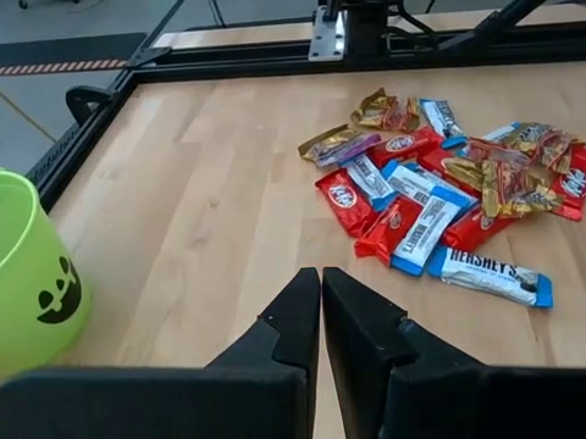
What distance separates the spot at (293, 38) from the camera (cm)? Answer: The camera is separated from the spot at (293, 38) by 64.5 cm.
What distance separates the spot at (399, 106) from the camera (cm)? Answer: The camera is separated from the spot at (399, 106) by 49.9 cm.
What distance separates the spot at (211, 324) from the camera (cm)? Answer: The camera is separated from the spot at (211, 324) by 33.4 cm.
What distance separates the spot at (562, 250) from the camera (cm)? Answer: The camera is separated from the spot at (562, 250) by 34.2 cm.
